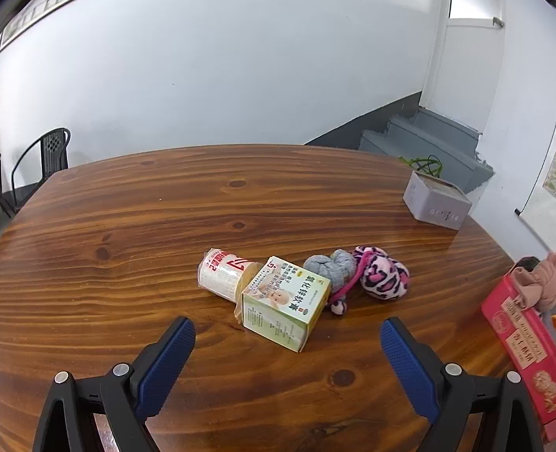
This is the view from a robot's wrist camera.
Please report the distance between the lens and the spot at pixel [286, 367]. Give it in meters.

I'd estimate 0.155 m.

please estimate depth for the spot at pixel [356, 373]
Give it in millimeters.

Depth: 152 mm.

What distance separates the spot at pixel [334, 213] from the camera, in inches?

Looks like 13.1 in.

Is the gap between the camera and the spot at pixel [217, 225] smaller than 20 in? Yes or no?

yes

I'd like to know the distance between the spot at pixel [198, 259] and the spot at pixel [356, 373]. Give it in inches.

Roughly 7.2 in in a straight line.

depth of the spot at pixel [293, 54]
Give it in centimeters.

133.2 cm.

